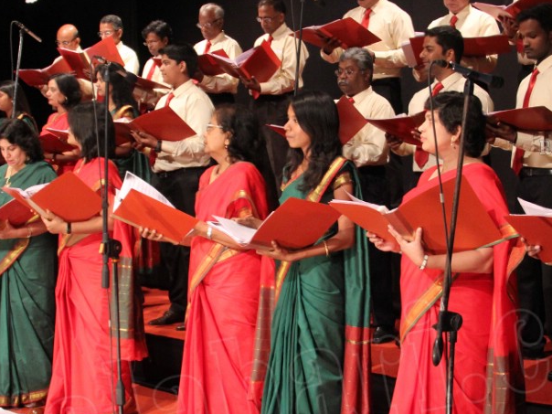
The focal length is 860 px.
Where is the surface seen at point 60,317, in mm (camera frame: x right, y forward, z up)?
(-1028, 4100, -529)

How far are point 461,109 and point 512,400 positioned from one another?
923 millimetres

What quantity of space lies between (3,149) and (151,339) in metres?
1.28

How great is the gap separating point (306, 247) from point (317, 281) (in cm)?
13

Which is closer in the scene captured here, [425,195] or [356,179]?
[425,195]

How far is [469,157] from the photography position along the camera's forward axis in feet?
9.01

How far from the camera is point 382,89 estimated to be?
4.92m

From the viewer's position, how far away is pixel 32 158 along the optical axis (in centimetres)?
446

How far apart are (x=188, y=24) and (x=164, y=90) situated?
3.42m

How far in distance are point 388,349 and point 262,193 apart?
113cm

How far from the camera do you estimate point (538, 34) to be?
369 cm

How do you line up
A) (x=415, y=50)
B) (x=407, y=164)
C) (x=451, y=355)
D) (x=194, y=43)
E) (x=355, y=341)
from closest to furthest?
(x=451, y=355) → (x=355, y=341) → (x=415, y=50) → (x=407, y=164) → (x=194, y=43)

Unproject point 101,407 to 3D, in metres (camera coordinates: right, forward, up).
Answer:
(-0.81, 3.98, -0.93)

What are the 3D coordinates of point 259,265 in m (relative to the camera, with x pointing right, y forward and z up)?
(-0.07, 3.44, -0.23)

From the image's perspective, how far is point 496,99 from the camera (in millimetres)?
5954

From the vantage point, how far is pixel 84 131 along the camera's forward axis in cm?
397

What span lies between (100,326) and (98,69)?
4.74 feet

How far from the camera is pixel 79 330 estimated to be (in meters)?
4.05

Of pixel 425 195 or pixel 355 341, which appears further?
pixel 355 341

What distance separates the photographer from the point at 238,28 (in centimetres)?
755

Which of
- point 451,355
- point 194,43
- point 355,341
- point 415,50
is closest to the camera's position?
point 451,355

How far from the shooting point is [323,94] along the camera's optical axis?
10.4ft

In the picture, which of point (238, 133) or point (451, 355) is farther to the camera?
point (238, 133)
